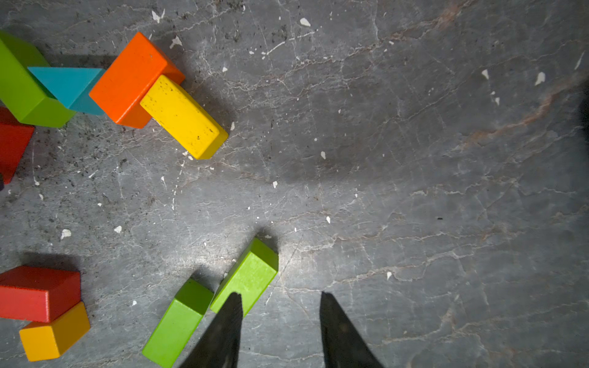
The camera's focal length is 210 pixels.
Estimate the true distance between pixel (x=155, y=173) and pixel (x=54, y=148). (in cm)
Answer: Approx. 9.4 centimeters
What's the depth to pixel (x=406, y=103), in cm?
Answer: Approx. 18.2 centimeters
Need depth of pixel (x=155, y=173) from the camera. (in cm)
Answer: Approx. 19.1 centimeters
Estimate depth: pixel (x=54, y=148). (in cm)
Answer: Approx. 18.9 centimeters
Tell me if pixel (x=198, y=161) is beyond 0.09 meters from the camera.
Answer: Yep
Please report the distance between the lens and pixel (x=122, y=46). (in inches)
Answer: Approx. 7.0 inches
